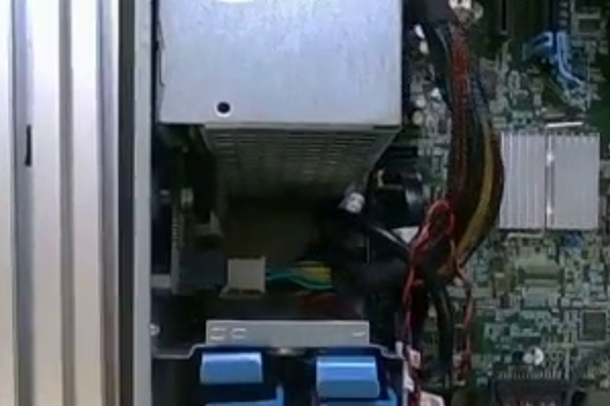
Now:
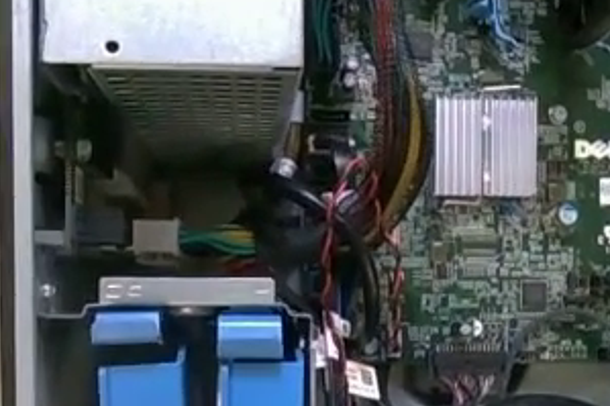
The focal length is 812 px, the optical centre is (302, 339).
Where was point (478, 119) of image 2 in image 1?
[541, 155]
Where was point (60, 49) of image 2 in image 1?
[176, 111]
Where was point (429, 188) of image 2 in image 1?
[495, 223]
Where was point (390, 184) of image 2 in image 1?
[463, 222]
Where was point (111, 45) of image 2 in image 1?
[222, 107]
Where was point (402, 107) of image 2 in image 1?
[476, 149]
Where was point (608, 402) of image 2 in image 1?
out of view
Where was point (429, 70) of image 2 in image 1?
[493, 107]
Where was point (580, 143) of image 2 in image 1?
out of view
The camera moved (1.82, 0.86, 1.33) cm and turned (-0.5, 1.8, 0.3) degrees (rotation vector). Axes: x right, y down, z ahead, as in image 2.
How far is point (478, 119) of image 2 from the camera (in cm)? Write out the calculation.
In image 1: (541, 155)
Lens distortion: small
Without the rotation = (541, 155) rotated by (0.5, -1.8, -0.3) degrees = (513, 148)
Parallax in x = 513 - 478 = 35 px
Pixels from centre = 513 - 302 = 211 px
Depth = (focal length * move right - pixels from centre * move ahead) / parallax = (812 * 1.82 - 211 * 1.33) / 35 = (1477.84 - 280.63) / 35 = 1197.21 / 35 = 34.2 cm
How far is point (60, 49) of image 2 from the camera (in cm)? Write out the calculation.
In image 1: (176, 111)
Lens distortion: small
Without the rotation = (176, 111) rotated by (0.5, -1.8, -0.3) degrees = (148, 103)
Parallax in x = 148 - 60 = 88 px
Pixels from centre = 148 - 302 = -154 px
Depth = (focal length * move right - pixels from centre * move ahead) / parallax = (812 * 1.82 - (-154) * 1.33) / 88 = (1477.84 - (-204.82)) / 88 = 1682.66 / 88 = 19.1 cm
